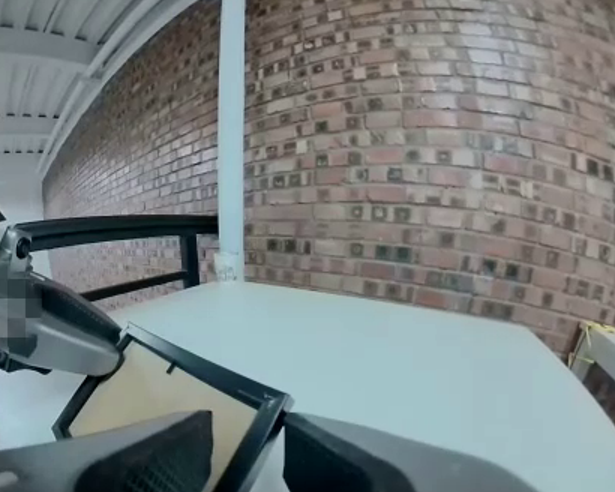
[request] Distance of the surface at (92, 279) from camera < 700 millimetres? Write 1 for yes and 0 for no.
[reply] 0
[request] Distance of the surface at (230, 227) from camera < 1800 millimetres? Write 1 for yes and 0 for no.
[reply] 1
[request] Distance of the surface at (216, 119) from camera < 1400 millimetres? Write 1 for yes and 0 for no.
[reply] 1
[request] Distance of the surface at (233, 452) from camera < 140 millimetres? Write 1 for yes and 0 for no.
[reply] 1
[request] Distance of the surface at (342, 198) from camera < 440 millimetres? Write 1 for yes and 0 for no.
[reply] 0
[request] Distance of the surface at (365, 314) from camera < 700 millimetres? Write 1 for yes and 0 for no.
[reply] 1
